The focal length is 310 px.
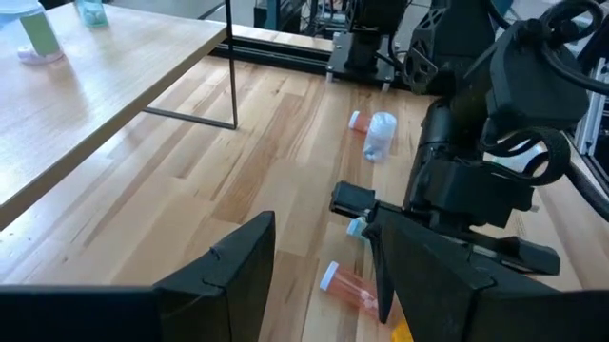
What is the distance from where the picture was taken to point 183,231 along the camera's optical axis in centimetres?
31.6

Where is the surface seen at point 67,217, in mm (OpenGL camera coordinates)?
(-248, -45, -316)

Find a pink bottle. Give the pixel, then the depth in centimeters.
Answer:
(349, 287), 28.9 centimeters

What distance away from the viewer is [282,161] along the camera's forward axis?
1.323 feet

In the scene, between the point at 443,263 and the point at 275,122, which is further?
the point at 275,122

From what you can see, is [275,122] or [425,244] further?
[275,122]

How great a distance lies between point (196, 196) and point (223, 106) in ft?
0.608

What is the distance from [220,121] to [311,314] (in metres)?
0.305

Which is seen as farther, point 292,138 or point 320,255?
point 292,138

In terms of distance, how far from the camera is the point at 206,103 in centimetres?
48.7

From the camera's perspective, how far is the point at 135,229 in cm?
31.3

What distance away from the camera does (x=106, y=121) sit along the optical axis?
20.6 centimetres

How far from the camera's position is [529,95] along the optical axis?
190 millimetres

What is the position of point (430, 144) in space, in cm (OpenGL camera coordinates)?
(10.2, 2.4, -25.3)

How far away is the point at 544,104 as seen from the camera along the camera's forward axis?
19.1cm

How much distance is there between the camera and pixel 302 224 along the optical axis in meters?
0.335

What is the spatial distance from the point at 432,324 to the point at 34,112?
0.859 ft

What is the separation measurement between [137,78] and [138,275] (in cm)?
17.4
